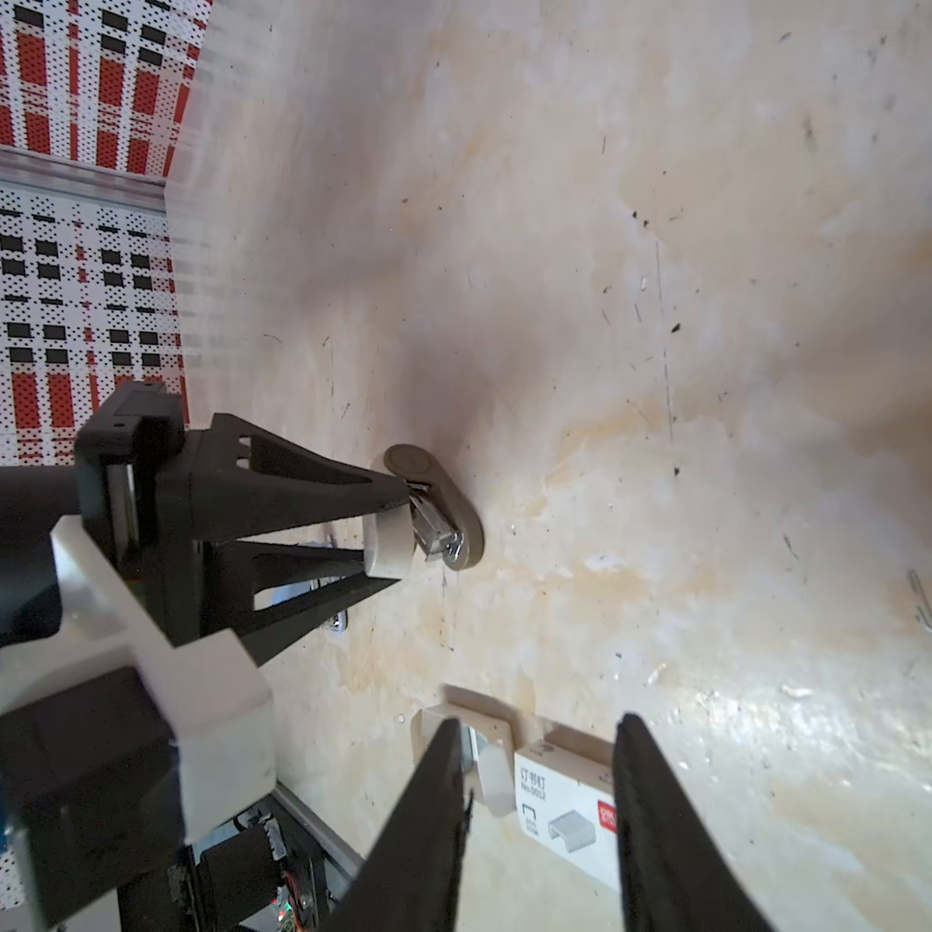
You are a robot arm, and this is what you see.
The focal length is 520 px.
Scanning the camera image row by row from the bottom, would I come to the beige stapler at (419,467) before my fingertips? no
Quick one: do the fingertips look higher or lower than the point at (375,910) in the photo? higher
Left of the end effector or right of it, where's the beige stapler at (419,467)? left
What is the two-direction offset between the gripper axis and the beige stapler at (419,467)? 5.0 cm left, 2.8 cm down
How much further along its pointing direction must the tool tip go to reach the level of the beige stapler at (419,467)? 15.6 cm
